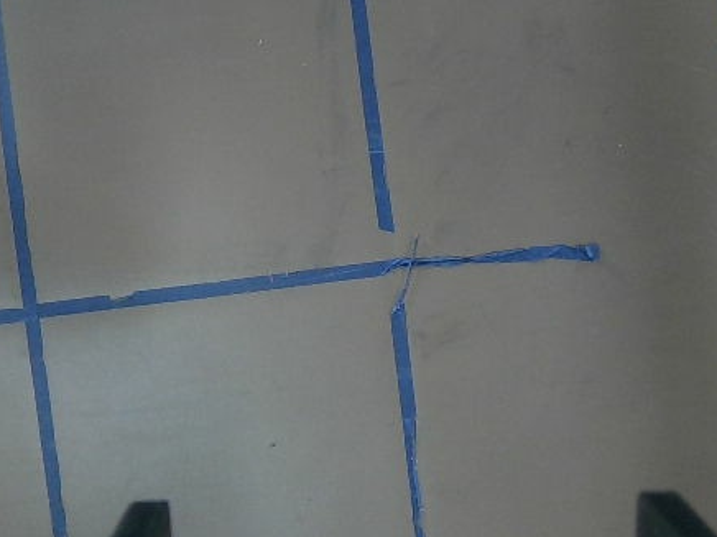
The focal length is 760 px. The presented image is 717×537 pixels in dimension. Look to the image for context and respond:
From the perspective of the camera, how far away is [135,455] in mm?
520

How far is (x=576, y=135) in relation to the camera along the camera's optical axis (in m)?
0.501

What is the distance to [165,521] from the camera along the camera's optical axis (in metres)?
0.143

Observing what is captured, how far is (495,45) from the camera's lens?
0.497 metres

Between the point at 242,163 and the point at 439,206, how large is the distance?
0.439 ft

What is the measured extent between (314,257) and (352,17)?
0.526 ft

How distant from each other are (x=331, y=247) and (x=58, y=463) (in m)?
0.238

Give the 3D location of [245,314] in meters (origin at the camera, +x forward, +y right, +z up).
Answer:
(0.512, -0.076, -0.031)

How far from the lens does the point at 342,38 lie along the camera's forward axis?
0.498m

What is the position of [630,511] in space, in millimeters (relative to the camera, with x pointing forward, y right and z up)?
(518, 181, -162)

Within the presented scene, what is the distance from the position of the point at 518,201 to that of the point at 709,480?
22.5cm

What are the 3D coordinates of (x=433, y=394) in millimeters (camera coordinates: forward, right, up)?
(515, 50, -84)

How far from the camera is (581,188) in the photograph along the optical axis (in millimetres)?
504

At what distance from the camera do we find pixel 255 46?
49.8 centimetres

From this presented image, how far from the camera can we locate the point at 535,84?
0.499 meters

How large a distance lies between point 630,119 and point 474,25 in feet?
0.391

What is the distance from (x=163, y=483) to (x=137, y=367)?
8.1 centimetres

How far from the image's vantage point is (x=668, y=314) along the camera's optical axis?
50.9cm
